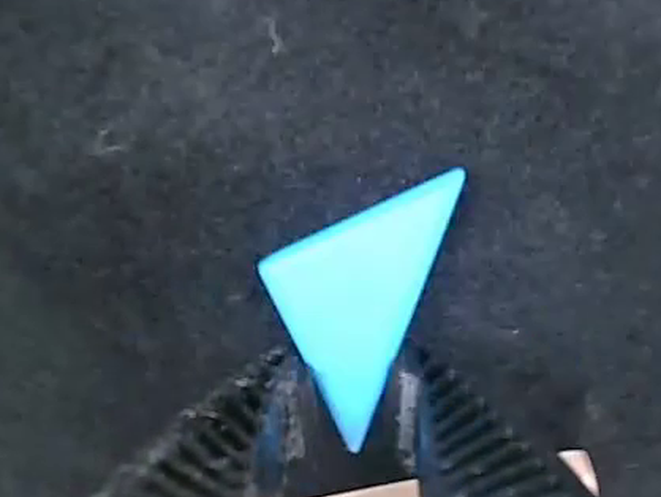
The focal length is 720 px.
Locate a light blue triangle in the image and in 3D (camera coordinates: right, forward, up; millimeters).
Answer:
[366,273], at (6, 119, -4)

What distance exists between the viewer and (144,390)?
0.143m

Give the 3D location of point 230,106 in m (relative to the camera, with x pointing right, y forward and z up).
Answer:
(-0.016, 0.119, 0.023)

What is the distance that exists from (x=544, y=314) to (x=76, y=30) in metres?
0.094

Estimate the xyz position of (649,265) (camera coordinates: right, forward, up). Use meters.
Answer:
(0.058, 0.128, -0.003)

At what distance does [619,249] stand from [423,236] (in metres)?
0.038

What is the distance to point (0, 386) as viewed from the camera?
0.144m

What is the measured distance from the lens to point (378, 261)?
0.387 feet

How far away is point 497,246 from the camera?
0.128 metres

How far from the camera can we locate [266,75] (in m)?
0.117

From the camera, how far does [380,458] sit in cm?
14.6

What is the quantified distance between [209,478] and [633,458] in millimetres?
95

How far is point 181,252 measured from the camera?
0.130 meters

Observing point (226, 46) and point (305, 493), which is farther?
point (305, 493)

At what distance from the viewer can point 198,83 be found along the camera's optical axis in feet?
0.387
